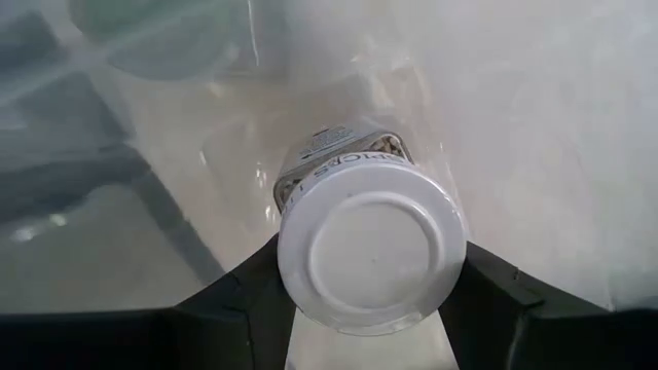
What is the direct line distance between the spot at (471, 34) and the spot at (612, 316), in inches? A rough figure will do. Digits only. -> 7
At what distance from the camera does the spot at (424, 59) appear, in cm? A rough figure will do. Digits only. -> 19
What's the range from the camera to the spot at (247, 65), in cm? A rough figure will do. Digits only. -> 19
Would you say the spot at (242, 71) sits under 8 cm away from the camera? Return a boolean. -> false
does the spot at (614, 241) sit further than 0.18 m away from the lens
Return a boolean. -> true
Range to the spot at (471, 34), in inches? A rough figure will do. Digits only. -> 7
